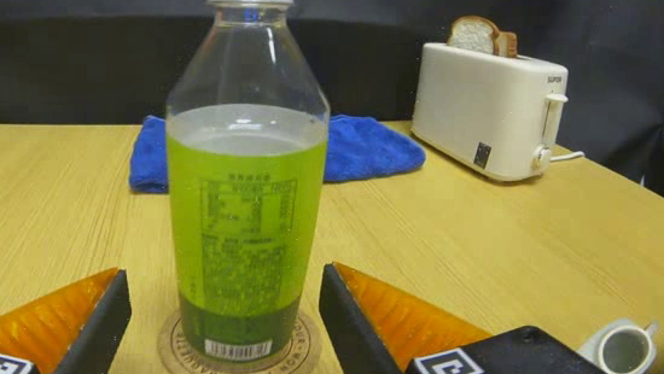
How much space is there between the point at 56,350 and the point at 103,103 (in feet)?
1.547

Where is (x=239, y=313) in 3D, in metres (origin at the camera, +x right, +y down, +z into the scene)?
(-0.033, 0.058, 0.143)

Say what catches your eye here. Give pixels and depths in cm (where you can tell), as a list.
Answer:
- white toaster [490,110]: 40.1 cm
- blue cloth [367,148]: 43.4 cm
- small white teapot [617,349]

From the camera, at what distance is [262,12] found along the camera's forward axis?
10.9 cm

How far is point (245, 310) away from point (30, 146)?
389 mm

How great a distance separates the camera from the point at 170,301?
0.202 meters

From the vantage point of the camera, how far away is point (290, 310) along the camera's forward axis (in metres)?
0.160

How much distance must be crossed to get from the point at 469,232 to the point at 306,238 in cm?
22.5

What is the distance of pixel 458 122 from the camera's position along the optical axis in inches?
17.71

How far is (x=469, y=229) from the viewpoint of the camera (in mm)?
329

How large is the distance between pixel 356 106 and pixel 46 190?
1.385 feet

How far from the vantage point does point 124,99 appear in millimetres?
451

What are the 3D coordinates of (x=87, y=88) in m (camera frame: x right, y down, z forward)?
(-0.326, -0.145, 0.426)

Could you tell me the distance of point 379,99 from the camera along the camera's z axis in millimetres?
556

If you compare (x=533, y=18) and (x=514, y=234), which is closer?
(x=514, y=234)

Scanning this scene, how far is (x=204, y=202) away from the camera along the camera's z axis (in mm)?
120

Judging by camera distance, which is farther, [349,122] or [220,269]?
[349,122]

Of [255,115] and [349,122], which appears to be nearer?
[255,115]
